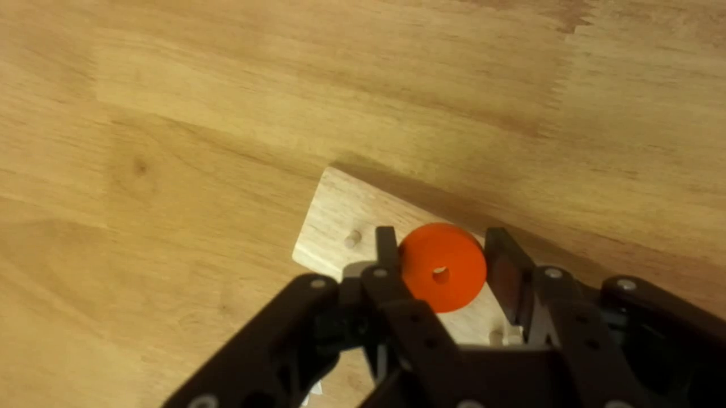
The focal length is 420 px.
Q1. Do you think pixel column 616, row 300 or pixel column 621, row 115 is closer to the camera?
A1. pixel column 616, row 300

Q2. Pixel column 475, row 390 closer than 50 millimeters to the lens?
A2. no

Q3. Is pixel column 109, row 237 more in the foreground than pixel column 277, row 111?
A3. no

